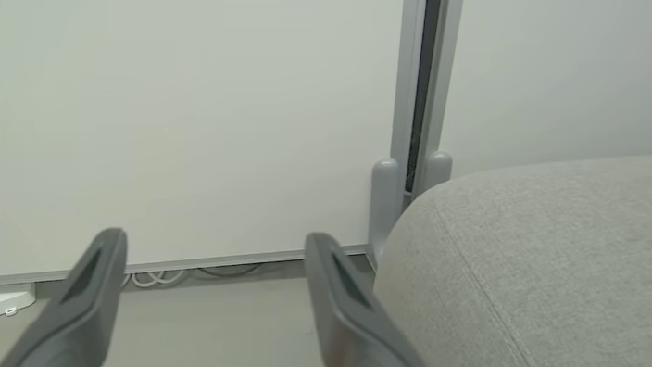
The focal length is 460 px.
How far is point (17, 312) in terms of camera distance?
0.732 metres

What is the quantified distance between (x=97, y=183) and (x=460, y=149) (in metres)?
0.571

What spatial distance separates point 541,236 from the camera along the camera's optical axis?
1.218 feet

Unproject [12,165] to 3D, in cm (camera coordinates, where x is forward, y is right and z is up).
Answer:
(61.7, -48.1, 3.3)

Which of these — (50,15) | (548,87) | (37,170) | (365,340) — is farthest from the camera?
(548,87)

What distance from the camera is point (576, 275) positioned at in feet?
1.082

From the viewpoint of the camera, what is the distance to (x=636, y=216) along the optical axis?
38.1 centimetres

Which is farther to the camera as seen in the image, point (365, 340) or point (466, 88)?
point (466, 88)

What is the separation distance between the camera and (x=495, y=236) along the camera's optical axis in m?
0.385

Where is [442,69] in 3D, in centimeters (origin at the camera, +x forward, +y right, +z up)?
(69.5, 15.5, 15.7)

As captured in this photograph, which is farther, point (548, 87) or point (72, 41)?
point (548, 87)

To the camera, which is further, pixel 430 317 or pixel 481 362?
pixel 430 317

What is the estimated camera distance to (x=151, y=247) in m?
0.737

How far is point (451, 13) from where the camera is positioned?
0.659 metres

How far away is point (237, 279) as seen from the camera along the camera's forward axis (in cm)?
84.7

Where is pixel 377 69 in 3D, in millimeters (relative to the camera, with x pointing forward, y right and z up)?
(672, 66, 157)

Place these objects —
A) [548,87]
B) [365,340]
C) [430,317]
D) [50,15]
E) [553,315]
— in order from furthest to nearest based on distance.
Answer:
[548,87] > [50,15] > [430,317] > [553,315] > [365,340]

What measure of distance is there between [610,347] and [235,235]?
0.571m

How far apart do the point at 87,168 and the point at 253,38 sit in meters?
0.318

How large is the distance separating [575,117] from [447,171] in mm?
195

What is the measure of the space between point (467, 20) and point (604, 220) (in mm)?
377

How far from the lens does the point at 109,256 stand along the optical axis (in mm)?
87

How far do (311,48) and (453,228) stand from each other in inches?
13.31
